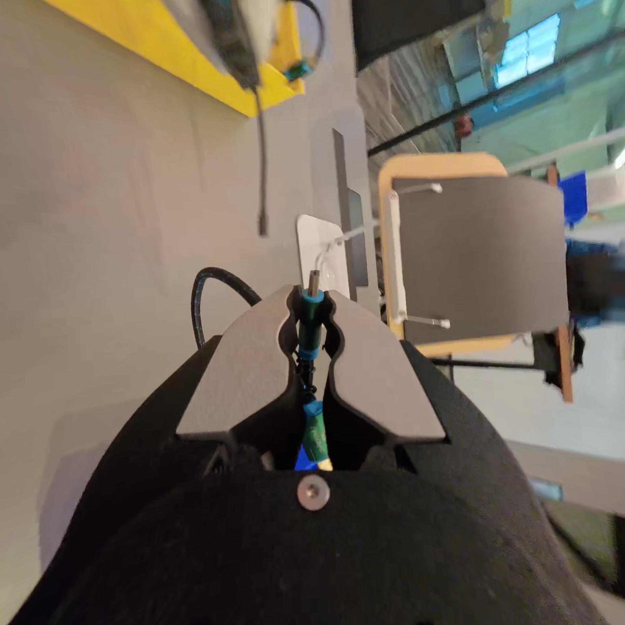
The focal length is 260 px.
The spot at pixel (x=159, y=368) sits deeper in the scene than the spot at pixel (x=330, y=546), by 25.5 cm.
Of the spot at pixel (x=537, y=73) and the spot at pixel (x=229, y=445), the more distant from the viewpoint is the spot at pixel (x=537, y=73).
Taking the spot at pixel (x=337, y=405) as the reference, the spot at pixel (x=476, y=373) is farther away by 413.3 cm.
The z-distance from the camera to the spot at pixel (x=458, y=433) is 6.4 cm.
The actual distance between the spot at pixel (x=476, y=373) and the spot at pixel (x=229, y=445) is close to 500.4 cm.
